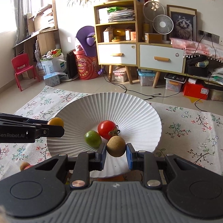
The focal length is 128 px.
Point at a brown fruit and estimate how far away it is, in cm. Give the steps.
Pixel: (116, 146)
Edges: (116, 135), (116, 156)
Size in the image = 156 - 135 = 21 px
Actual size ~ 2.5 cm
Depth = focal length * actual size / size in the image = 128 * 2.5 / 21 = 15.2 cm
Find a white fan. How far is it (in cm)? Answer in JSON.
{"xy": [161, 24], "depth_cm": 80.3}
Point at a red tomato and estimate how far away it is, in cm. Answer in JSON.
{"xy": [107, 129], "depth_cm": 21.9}
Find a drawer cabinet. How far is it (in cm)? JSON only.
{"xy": [142, 53], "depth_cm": 92.6}
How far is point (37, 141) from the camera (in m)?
0.25
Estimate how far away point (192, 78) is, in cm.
89.0
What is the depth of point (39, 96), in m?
0.43
